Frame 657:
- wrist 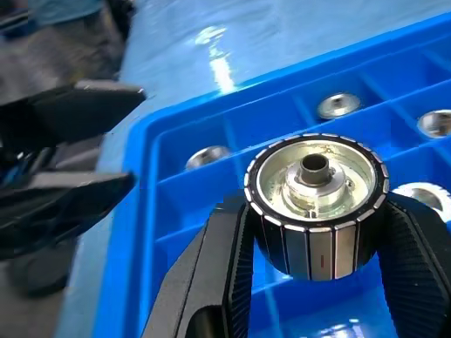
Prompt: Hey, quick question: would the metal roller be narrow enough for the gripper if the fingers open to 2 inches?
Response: yes

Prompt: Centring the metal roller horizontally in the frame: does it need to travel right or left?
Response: left

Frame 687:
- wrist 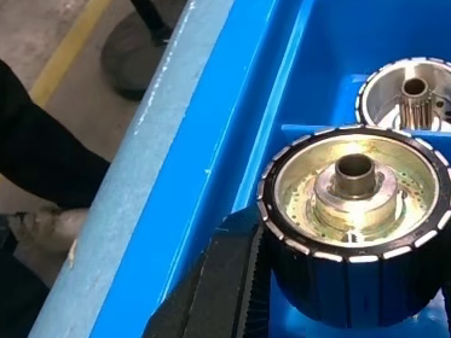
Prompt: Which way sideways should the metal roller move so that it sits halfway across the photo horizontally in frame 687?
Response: left

